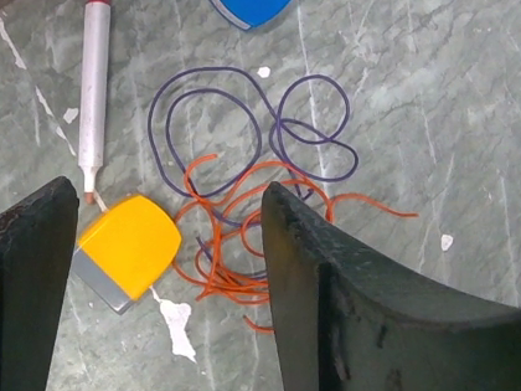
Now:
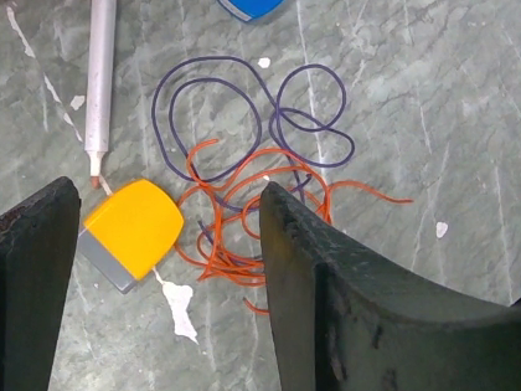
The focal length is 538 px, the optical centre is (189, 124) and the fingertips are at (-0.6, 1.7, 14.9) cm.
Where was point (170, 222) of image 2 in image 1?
[167, 239]
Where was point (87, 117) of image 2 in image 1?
[80, 131]
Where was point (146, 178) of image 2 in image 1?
[143, 193]
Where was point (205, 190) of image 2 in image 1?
[204, 206]
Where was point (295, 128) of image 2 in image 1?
[296, 140]
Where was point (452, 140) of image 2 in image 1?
[457, 150]
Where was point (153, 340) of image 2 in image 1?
[150, 361]
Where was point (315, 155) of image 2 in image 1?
[317, 168]
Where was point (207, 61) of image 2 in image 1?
[205, 71]
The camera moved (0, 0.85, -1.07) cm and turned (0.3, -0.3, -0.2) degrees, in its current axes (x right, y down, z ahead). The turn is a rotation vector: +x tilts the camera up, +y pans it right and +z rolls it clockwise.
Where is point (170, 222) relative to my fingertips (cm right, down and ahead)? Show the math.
Same point in image 1: (167, 239)
Lens distortion: small
Without the rotation = (167, 239) rotated by (-0.3, 0.3, 0.2) degrees = (169, 242)
Parallax in y = 242 − 222 = 20 px
Pixels from centre = 242 − 124 = 118 px
Depth = (focal length × move down − pixels from centre × move ahead) ÷ parallax = (538 × 0.85 − 118 × (-1.07)) ÷ 20 = (457.3 − (-126.26)) ÷ 20 = 583.56 ÷ 20 = 29.2 cm
Right of the camera = (x − centre x) × depth ÷ focal length = (170 − 189) × 29.2 ÷ 538 = -1.0 cm
Down from the camera = (y − centre y) × depth ÷ focal length = (222 − 124) × 29.2 ÷ 538 = 5.3 cm
Offset = (right, down, depth) − fingertips = (-1.0, 5.3, 29.2) − (-0.6, 1.7, 14.9) = (-0.4, 3.6, 14.3) cm
Between the fingers? no
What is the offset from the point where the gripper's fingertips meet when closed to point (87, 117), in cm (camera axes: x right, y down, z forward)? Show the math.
Same point in image 1: (80, 131)
Lens distortion: small
Without the rotation = (80, 131) rotated by (-0.3, 0.3, 0.2) degrees = (83, 133)
Parallax in y = 133 − 117 = 16 px
Pixels from centre = 133 − 124 = 9 px
Depth = (focal length × move down − pixels from centre × move ahead) ÷ parallax = (538 × 0.85 − 9 × (-1.07)) ÷ 16 = (457.3 − (-9.63)) ÷ 16 = 466.93 ÷ 16 = 29.2 cm
Right of the camera = (x − centre x) × depth ÷ focal length = (87 − 189) × 29.2 ÷ 538 = -5.5 cm
Down from the camera = (y − centre y) × depth ÷ focal length = (117 − 124) × 29.2 ÷ 538 = -0.4 cm
Offset = (right, down, depth) − fingertips = (-5.5, -0.4, 29.2) − (-0.6, 1.7, 14.9) = (-4.9, -2.1, 14.3) cm
Between the fingers? no
